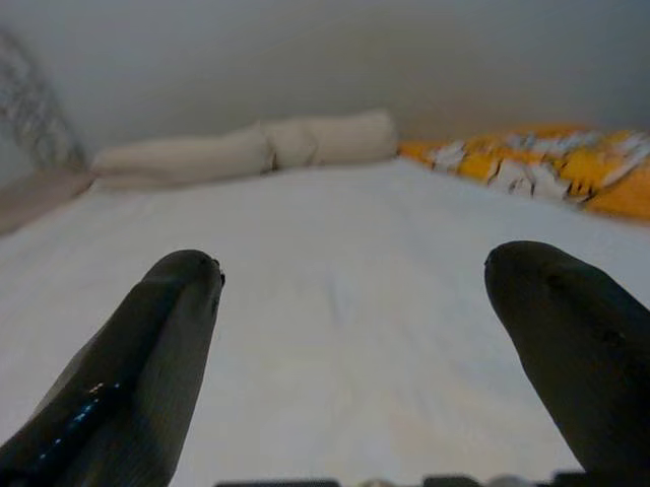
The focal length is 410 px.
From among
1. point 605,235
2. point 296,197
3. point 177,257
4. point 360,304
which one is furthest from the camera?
point 296,197

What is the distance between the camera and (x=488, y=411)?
1.031 ft

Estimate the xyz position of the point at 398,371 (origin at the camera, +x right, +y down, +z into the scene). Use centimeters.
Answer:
(6.6, 11.6, 36.4)

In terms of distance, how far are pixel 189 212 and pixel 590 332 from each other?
2.832 ft

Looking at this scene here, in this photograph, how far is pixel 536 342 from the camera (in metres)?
0.086

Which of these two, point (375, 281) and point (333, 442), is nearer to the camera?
point (333, 442)

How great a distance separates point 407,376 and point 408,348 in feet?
0.129

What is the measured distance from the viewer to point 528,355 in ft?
0.295

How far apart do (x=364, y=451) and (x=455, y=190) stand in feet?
2.171

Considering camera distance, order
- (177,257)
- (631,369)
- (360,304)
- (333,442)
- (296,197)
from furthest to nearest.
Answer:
1. (296,197)
2. (360,304)
3. (333,442)
4. (177,257)
5. (631,369)

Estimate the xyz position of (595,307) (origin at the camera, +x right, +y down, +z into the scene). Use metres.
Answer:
(0.046, 0.011, 0.070)

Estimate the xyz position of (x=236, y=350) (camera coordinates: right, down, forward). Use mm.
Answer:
(-88, 110, 414)

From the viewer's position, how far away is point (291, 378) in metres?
0.369

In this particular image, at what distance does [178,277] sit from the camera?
0.083 m

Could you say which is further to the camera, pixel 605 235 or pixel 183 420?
pixel 605 235

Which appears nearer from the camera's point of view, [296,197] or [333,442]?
[333,442]

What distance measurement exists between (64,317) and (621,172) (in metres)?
0.842

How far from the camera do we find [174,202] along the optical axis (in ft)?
3.091

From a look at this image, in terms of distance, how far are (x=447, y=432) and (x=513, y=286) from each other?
0.818 feet

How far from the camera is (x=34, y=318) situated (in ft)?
1.694

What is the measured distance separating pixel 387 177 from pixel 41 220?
79.4 centimetres

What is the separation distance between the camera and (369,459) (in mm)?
286

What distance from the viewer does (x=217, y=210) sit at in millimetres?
861
